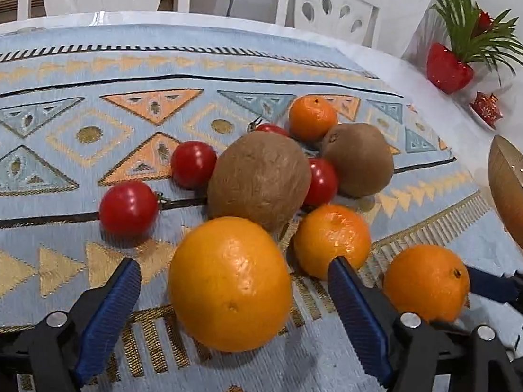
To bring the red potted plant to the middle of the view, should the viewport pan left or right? Right
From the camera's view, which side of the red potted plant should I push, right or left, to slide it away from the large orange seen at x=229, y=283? Left
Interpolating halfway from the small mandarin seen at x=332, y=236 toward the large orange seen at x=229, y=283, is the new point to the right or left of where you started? Left
